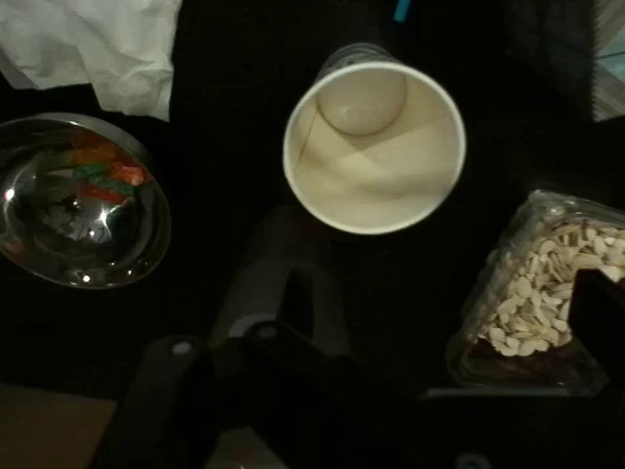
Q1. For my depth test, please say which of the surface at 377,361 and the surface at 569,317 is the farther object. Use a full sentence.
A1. Of the surface at 377,361 and the surface at 569,317, the more distant from the viewpoint is the surface at 377,361.

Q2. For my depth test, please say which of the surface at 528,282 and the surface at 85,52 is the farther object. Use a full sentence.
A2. Of the surface at 528,282 and the surface at 85,52, the more distant from the viewpoint is the surface at 528,282.

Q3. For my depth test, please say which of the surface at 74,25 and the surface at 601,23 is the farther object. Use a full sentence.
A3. Of the surface at 74,25 and the surface at 601,23, the more distant from the viewpoint is the surface at 74,25.

